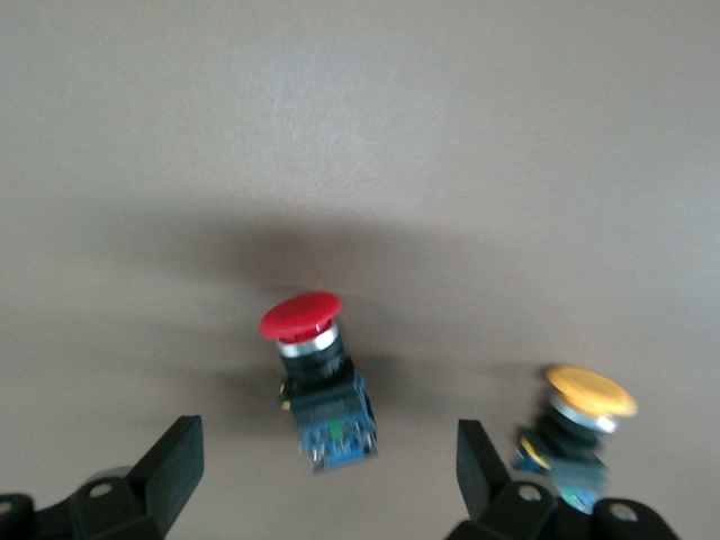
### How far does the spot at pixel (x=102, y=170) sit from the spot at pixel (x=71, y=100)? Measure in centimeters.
They're about 3.2 centimeters apart.

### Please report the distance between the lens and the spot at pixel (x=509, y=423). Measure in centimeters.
Its depth is about 24.0 centimeters.

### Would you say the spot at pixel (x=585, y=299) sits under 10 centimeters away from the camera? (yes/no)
no

